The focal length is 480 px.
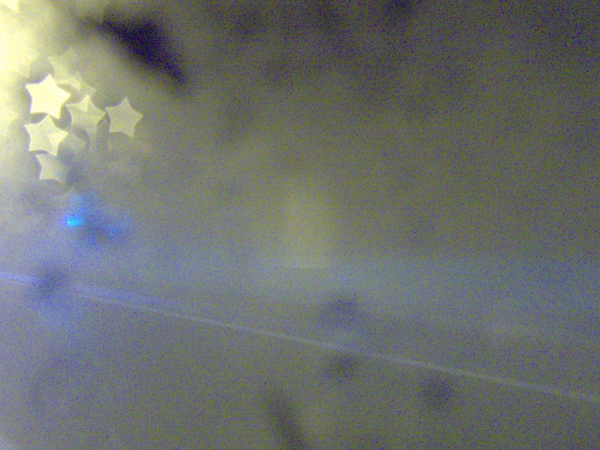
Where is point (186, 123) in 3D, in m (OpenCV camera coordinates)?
(-2.31, -1.99, 9.47)

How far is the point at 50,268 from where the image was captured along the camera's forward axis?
1278cm

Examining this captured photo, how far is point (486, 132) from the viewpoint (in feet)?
20.1

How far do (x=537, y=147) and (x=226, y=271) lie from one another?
212 inches

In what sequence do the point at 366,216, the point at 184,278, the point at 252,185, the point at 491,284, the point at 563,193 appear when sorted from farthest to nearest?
the point at 184,278
the point at 252,185
the point at 366,216
the point at 491,284
the point at 563,193

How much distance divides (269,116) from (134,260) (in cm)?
483

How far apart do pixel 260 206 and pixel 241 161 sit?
3.10ft

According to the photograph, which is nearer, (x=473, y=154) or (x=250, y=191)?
(x=473, y=154)

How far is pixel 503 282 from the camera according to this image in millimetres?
5998

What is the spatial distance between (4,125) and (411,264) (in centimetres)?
1363

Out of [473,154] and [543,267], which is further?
[473,154]

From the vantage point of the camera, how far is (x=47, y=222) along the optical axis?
13.5m

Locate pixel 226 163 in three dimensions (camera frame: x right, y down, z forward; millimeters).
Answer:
(-1407, -1133, 9037)

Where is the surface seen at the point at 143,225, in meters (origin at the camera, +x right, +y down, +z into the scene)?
(-3.53, 0.01, 10.55)

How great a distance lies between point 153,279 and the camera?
9971mm

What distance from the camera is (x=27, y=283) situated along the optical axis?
420 inches

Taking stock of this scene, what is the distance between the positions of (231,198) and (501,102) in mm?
4891

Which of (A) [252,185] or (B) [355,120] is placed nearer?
(B) [355,120]

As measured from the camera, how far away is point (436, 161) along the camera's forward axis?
6539 mm

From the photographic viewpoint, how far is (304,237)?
7884 millimetres

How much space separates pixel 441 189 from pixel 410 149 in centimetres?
70

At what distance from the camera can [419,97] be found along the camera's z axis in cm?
660

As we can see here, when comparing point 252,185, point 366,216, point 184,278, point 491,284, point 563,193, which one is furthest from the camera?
point 184,278
